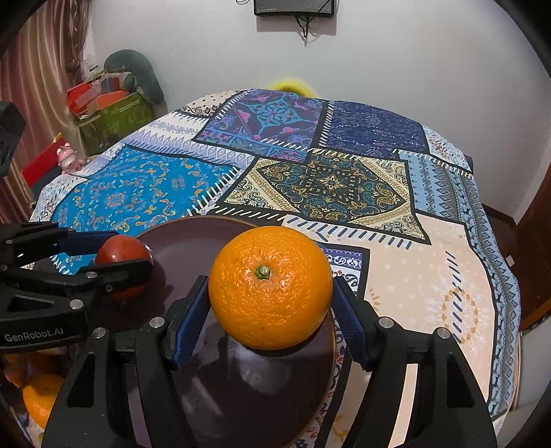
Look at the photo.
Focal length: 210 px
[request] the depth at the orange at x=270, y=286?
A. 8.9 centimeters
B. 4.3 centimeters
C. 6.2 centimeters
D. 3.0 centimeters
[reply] A
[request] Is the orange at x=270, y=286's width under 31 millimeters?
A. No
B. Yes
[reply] A
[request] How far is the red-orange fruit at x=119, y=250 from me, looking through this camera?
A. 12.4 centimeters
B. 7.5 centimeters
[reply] A
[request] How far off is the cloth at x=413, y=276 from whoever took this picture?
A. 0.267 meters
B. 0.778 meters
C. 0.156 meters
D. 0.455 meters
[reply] C
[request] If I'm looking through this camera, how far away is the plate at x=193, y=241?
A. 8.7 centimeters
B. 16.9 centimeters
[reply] B
